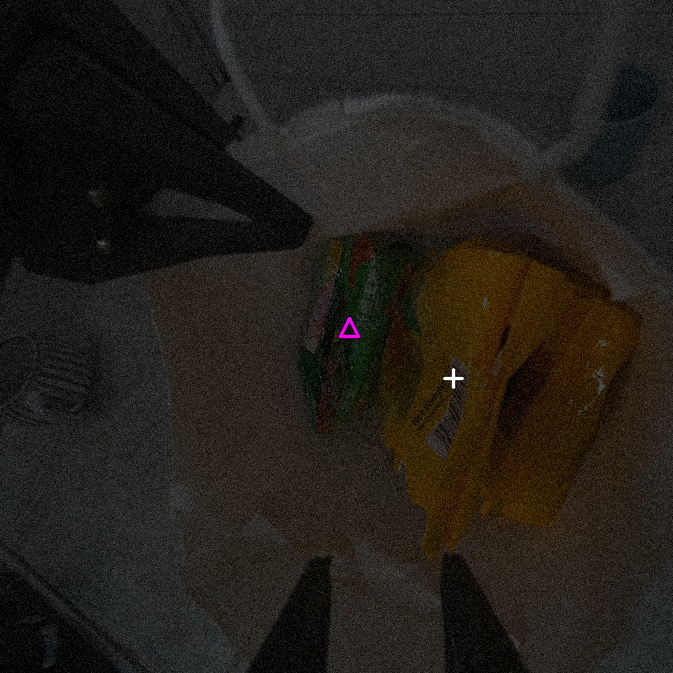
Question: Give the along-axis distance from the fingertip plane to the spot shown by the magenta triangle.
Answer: 18 centimeters

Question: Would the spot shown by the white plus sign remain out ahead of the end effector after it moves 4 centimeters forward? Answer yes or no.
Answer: yes

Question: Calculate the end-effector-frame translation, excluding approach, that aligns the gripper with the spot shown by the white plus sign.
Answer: 3 centimeters to the right and 0 centimeters up

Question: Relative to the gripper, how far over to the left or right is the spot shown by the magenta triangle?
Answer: 2 centimeters to the left

